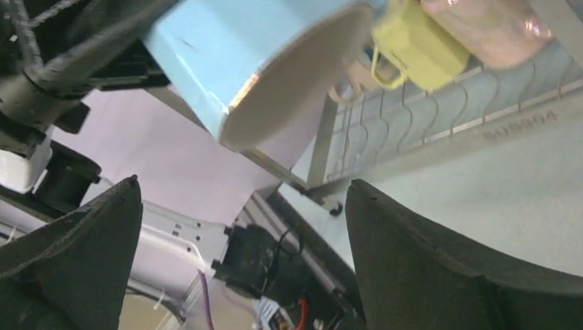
Operator: What's the depth of the yellow cup near [420, 45] in this frame? Use meters.
Robot: 0.52
Operator: Is point [421, 53] more than 0.67 meters from where the picture was taken? Write 1 for yes and 0 for no.
Robot: 0
Operator: Is it more than 0.1 meters from the camera to point [66, 294]? Write 1 for yes and 0 for no.
Robot: 0
Operator: Which sits closer to the camera, point [415, 46] or point [558, 234], in this frame?
Robot: point [558, 234]
